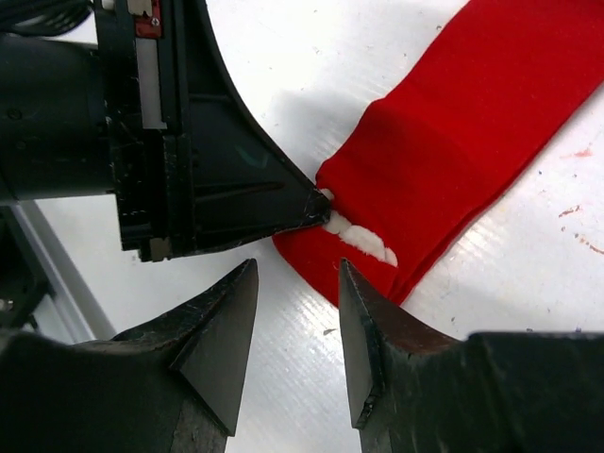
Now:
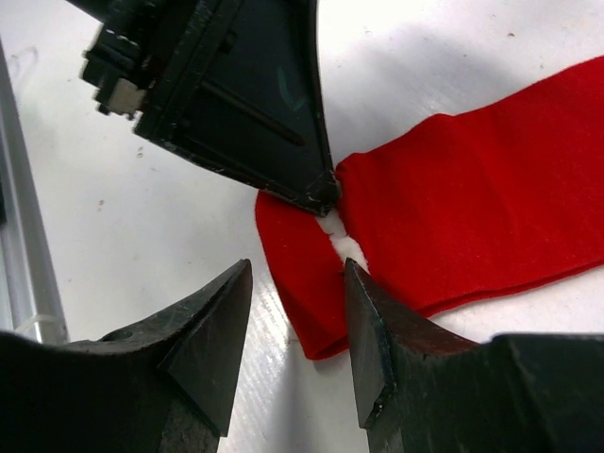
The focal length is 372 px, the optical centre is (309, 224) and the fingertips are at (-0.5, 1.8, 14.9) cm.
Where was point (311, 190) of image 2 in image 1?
[308, 210]
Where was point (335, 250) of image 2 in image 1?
[346, 242]
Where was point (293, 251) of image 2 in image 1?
[317, 262]
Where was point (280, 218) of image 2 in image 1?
[297, 242]
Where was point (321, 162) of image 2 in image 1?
[304, 188]
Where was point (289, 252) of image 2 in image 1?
[314, 264]
